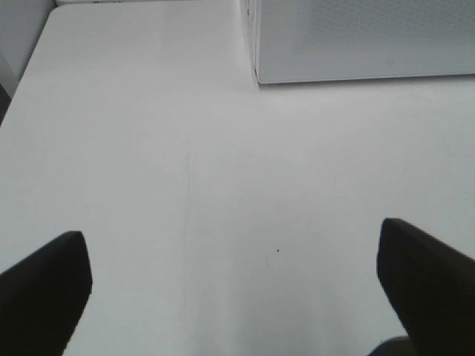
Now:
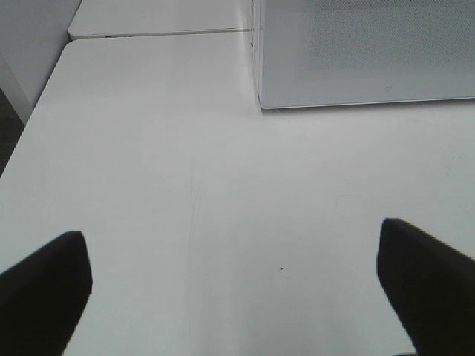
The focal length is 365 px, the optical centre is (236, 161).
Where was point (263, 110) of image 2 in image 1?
[260, 84]
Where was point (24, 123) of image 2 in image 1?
[10, 96]
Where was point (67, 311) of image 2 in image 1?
on the gripper
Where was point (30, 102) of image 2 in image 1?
[15, 74]
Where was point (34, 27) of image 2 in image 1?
out of view
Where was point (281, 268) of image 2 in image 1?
[278, 250]
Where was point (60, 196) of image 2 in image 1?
[50, 173]
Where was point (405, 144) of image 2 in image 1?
[405, 121]
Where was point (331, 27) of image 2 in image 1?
out of view
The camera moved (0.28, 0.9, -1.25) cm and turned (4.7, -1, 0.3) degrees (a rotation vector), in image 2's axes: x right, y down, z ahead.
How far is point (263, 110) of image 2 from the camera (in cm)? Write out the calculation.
In image 1: (260, 84)
Lens distortion: small
With the camera's turn undone = (260, 84) rotated by (-4.7, 1, -0.3) degrees = (266, 115)
Disparity in y = 115 - 110 = 5 px, too small to triangulate
Depth by eye ≈ 56.0 cm
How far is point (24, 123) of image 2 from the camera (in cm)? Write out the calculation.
In image 1: (10, 96)
Lens distortion: small
With the camera's turn undone = (10, 96) rotated by (-4.7, 1, -0.3) degrees = (21, 128)
Disparity in y = 128 - 123 = 5 px, too small to triangulate
Depth by eye ≈ 57.5 cm
